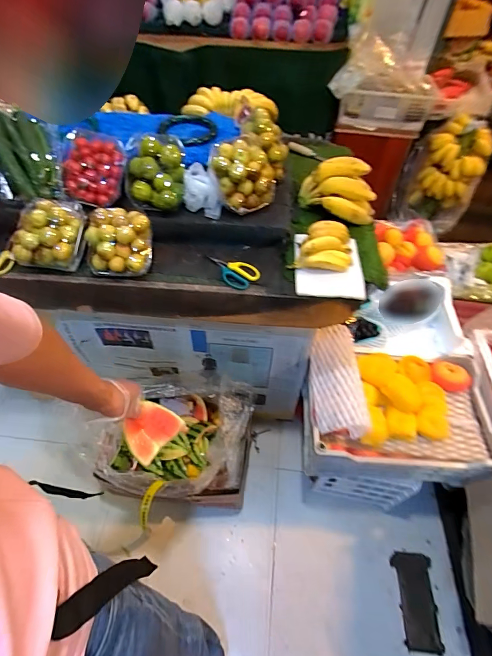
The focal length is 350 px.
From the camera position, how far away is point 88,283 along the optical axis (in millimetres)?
780

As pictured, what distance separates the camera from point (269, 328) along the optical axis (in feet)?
3.312

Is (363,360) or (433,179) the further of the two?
(433,179)

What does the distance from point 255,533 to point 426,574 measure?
0.591m

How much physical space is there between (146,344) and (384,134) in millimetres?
1766

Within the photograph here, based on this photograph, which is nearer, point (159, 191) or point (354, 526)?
point (159, 191)

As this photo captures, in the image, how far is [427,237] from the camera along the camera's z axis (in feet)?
5.184

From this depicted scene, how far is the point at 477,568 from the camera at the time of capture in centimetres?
87.9

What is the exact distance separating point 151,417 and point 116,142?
2.024ft

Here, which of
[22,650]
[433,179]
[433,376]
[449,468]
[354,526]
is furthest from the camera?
[433,179]

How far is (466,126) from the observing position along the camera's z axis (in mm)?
1913

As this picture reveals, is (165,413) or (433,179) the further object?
(433,179)

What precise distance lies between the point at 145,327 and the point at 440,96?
6.423ft

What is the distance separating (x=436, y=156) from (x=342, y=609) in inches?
83.82

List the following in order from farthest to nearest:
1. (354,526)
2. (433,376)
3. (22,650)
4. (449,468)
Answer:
(354,526)
(433,376)
(449,468)
(22,650)

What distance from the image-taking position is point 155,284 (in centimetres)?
77.2

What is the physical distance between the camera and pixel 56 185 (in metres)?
0.802

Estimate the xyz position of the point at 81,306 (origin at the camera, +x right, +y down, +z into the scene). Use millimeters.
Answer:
(-395, -52, 841)

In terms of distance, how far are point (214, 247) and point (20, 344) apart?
619 millimetres

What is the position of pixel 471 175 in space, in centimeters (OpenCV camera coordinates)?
(123.8, -83.5, 192.1)

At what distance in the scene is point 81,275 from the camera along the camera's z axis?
78.3 cm

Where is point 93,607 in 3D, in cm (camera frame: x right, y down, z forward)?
(-16.6, 30.4, 38.1)

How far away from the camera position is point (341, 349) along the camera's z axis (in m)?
1.054
